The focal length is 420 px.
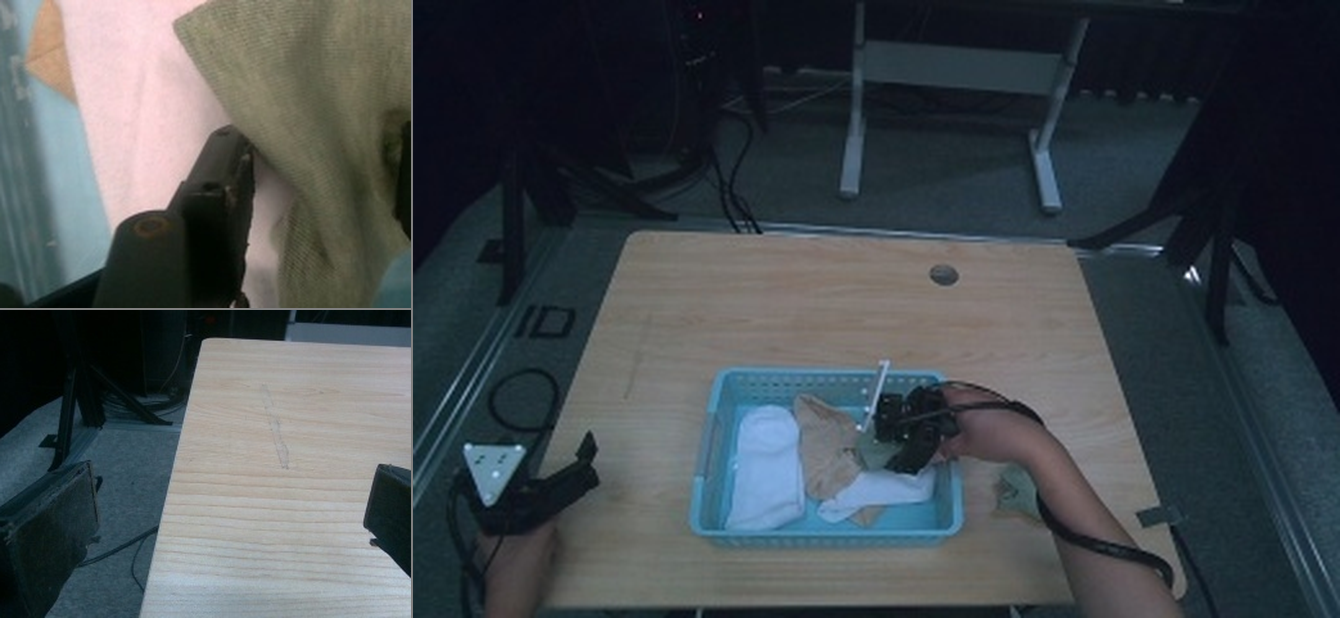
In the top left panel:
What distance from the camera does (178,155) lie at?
0.373 ft

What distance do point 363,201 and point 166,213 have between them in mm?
40

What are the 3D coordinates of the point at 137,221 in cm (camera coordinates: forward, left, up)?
(7.4, 1.1, -1.1)

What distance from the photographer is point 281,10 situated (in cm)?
8.3

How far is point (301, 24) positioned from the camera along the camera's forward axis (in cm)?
8.5

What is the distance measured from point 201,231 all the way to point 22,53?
3.86 inches

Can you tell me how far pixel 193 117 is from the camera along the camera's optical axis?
0.112 m

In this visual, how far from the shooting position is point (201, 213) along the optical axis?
0.244ft

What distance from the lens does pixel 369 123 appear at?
92 millimetres

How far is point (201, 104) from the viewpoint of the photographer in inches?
4.37

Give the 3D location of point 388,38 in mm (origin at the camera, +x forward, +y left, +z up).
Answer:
(88, -41, 26)

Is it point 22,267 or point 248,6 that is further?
point 22,267

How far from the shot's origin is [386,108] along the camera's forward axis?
0.093m

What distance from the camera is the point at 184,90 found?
0.111 m

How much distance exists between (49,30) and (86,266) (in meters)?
0.076

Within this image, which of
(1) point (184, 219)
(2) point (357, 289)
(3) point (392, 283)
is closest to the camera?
(1) point (184, 219)

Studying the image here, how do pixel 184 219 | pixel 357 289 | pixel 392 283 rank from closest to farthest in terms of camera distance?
1. pixel 184 219
2. pixel 357 289
3. pixel 392 283

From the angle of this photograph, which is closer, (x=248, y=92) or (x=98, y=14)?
(x=248, y=92)

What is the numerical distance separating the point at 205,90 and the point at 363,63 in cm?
4.1

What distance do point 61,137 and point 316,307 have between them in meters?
0.095

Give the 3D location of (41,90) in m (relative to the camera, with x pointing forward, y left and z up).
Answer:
(0.144, 0.050, 0.020)

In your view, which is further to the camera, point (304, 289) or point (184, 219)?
point (304, 289)
